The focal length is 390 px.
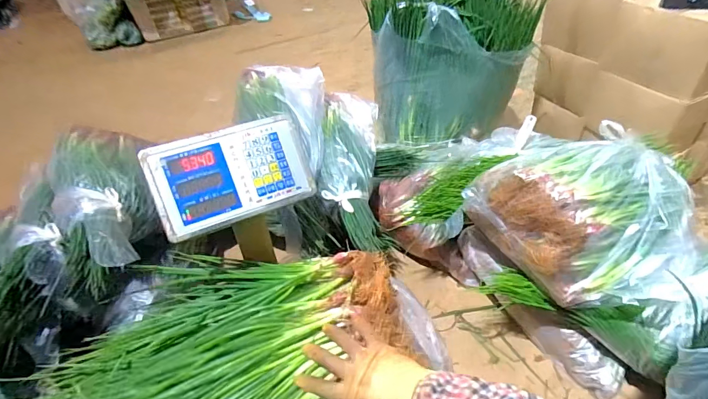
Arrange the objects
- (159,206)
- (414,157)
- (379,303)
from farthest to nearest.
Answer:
1. (414,157)
2. (159,206)
3. (379,303)

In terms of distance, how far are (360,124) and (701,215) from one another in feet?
3.407

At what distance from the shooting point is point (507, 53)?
1114mm

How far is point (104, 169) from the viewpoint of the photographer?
822mm

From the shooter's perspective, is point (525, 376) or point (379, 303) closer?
point (379, 303)

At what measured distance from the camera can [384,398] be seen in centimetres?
41.8

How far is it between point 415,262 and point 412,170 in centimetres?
24.9

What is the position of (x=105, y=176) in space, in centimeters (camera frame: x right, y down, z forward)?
(-48.1, -4.5, 80.3)

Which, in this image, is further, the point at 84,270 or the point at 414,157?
the point at 414,157

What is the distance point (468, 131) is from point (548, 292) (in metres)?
0.638

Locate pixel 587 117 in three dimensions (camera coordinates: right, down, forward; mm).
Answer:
(739, -259, 1195)

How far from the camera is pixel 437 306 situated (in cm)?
96.8

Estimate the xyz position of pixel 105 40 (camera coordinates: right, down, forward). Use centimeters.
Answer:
(-143.6, -92.7, 239.0)

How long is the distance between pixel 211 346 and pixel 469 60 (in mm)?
988

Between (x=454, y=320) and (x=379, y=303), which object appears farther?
(x=454, y=320)

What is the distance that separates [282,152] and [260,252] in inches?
8.11

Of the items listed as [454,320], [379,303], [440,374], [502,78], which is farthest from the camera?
[502,78]

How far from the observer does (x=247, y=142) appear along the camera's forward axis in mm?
649

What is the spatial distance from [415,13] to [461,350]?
873 mm

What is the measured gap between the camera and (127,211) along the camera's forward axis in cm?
79.9

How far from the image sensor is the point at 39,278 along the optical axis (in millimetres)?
724

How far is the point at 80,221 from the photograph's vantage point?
73.5 cm

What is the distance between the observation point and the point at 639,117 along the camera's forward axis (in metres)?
1.066
